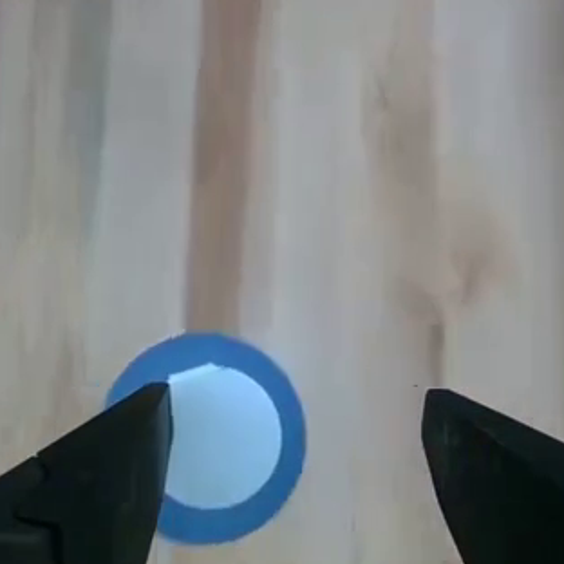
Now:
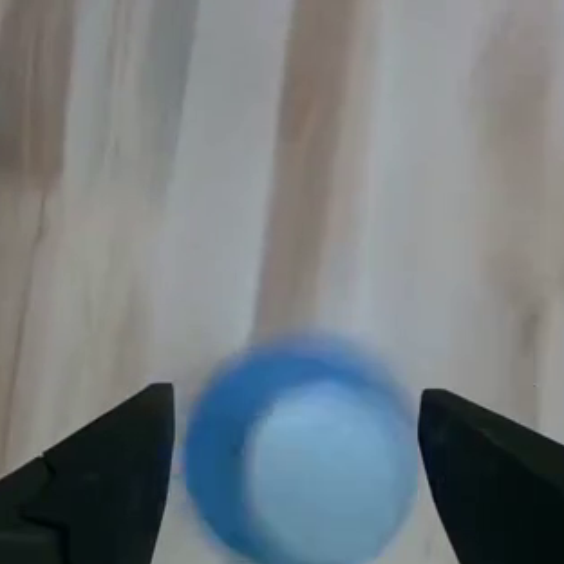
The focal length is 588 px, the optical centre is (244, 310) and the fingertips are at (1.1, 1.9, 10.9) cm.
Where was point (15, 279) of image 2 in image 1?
out of view
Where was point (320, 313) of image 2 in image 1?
[243, 340]
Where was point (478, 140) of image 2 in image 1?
[372, 170]
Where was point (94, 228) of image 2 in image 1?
[25, 278]
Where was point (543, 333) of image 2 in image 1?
[445, 342]
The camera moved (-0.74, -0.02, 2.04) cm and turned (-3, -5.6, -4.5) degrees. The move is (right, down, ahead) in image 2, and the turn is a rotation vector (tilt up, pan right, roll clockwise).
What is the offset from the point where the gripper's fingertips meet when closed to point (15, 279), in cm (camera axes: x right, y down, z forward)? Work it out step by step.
In image 1: out of view, so can't triangulate
Depth by eye ≈ 25.5 cm
Right of the camera = (x - centre x) × depth / focal length = (15 - 244) × 25.5 / 588 = -9.9 cm
Down from the camera = (y - centre y) × depth / focal length = (279 - 310) × 25.5 / 588 = -1.3 cm
From the fingertips = (right, down, depth) - fingertips = (-9.9, -1.3, 25.5) - (1.1, 1.9, 10.9) = (-11.0, -3.2, 14.6) cm
Between the fingers? no
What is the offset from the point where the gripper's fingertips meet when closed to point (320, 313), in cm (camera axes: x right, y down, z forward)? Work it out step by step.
In image 1: (243, 340)
Lens distortion: small
Without the rotation = (243, 340) rotated by (3, 5.6, 4.5) degrees = (299, 311)
Parallax in x = 299 - 320 = -21 px
Pixels from centre = 299 - 244 = 55 px
Depth = (focal length × move right - pixels from centre × move ahead) / parallax = (588 × (-0.74) - 55 × 2.04) / (-21) = (-435.12 - 112.2) / (-21) = -547.32 / (-21) = 26.1 cm
Right of the camera = (x - centre x) × depth / focal length = (320 - 244) × 26.1 / 588 = 3.4 cm
Down from the camera = (y - centre y) × depth / focal length = (313 - 310) × 26.1 / 588 = 0.1 cm
From the fingertips = (right, down, depth) - fingertips = (3.4, 0.1, 26.1) - (1.1, 1.9, 10.9) = (2.3, -1.8, 15.2) cm
Between the fingers? no
